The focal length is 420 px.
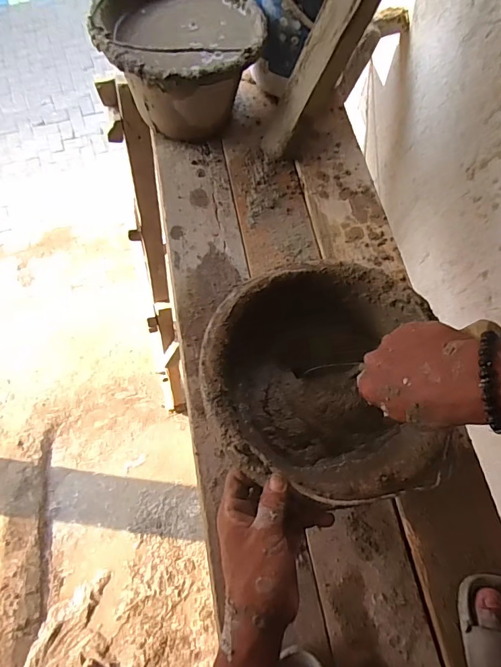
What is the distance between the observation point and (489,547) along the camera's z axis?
48.8cm

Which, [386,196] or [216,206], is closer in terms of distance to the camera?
[216,206]

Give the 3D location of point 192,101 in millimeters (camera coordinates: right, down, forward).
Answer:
(-88, -355, 651)

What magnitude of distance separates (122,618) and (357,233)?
239.7 cm

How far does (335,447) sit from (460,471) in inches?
7.41

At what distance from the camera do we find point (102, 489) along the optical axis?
2.464 meters

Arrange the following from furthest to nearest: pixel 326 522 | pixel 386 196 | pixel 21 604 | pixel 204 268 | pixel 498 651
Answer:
pixel 21 604, pixel 386 196, pixel 204 268, pixel 498 651, pixel 326 522

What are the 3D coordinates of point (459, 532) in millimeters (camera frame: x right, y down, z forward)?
(249, 237, 494)

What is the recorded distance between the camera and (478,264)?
91.8cm

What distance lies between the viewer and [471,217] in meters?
0.912

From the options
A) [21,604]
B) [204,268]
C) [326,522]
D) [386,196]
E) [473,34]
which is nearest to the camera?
[326,522]

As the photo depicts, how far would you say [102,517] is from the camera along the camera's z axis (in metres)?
2.427

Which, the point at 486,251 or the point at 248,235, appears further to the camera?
the point at 486,251

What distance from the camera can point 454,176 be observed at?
0.933m

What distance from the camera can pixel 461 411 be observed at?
277 millimetres

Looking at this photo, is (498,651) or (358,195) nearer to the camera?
(498,651)

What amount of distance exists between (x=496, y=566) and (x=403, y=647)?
0.140m

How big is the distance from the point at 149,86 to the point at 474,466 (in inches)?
27.05

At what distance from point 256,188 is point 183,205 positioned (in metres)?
0.126

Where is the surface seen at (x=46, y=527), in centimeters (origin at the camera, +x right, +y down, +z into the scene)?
(-113.7, 108.1, 238.4)

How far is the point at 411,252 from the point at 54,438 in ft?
7.380

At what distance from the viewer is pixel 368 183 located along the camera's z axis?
2.281 feet

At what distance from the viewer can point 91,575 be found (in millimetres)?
2290
